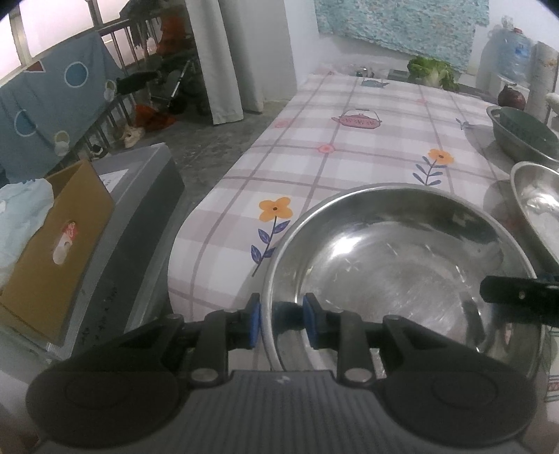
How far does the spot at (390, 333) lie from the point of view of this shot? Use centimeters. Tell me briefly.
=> 8.0 centimeters or so.
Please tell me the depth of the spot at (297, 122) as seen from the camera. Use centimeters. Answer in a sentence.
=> I'd say 37.1 centimeters.
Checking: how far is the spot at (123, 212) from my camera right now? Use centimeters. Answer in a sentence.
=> It's about 46.1 centimeters away.
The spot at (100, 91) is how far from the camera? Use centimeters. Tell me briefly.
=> Depth: 147.8 centimeters.
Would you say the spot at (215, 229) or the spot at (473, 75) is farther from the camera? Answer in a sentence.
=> The more distant is the spot at (473, 75).
